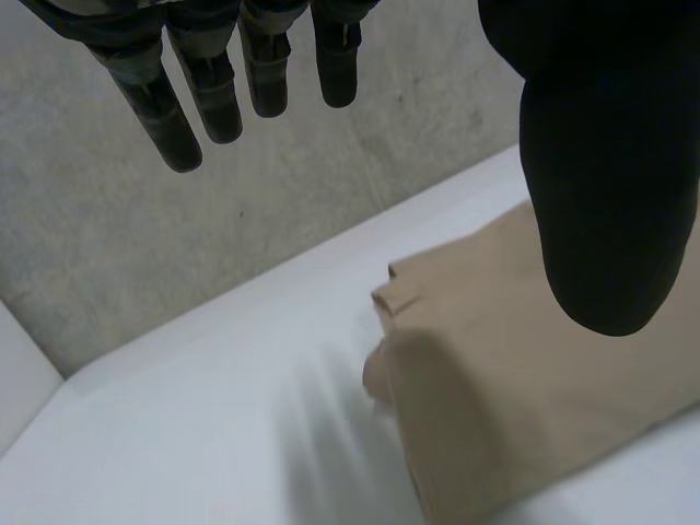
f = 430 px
Prompt: Compare the spot at (229, 443) with the spot at (374, 85): which one is closer to the camera? Answer in a sentence.
Response: The closer one is the spot at (229, 443).

Prompt: Find the distance between the spot at (57, 71) and the camera. I need it in centimeters. Answer in a sentence.
Response: That's 57.2 cm.

Prompt: Say which is more distant from the camera: the spot at (177, 502) or the spot at (133, 463). Tell me briefly.
Response: The spot at (133, 463), by depth.

Prompt: How far off is the spot at (177, 502) from the spot at (57, 71), in centimeters? Tell me briefly.
Response: Close to 58.9 cm.

